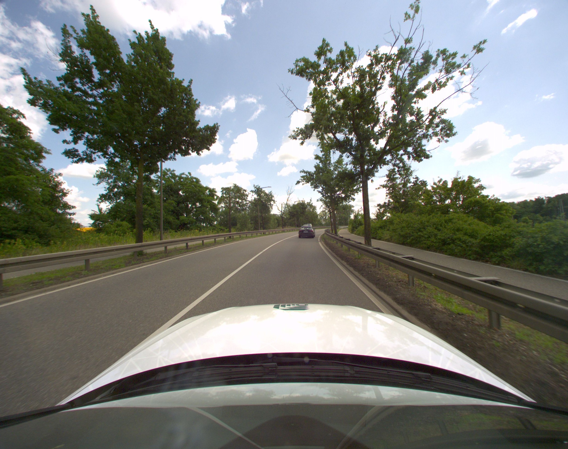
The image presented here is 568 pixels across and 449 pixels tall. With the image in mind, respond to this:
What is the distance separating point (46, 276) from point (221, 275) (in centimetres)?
475

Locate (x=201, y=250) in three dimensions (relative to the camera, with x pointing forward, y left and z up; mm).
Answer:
(12678, 5146, -1594)

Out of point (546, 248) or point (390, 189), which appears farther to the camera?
point (390, 189)

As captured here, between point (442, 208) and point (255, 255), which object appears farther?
point (442, 208)

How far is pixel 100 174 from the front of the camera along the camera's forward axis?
83.6 feet

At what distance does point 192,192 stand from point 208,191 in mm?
3407

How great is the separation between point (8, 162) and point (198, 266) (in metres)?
18.5

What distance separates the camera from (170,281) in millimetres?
5781

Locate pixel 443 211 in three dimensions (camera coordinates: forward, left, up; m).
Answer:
(13.04, -9.56, 0.70)

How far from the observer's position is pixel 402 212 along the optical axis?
18932mm

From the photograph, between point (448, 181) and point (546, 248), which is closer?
point (546, 248)

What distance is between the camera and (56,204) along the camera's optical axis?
2202 centimetres

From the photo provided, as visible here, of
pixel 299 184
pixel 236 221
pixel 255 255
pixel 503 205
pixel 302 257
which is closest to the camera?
pixel 302 257

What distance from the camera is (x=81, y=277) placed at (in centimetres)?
611

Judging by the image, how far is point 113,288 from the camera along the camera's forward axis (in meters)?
5.18

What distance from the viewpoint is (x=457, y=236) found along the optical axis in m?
8.37

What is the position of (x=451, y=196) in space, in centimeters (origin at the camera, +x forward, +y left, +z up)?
(1359, -1043, 168)

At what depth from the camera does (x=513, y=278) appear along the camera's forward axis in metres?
5.05

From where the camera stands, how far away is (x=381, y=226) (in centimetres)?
1738

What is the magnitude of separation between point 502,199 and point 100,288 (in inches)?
728

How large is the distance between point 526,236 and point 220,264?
9.55 meters

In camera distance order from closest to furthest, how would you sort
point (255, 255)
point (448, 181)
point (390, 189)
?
point (255, 255)
point (448, 181)
point (390, 189)

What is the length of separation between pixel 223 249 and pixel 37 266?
8.10 metres
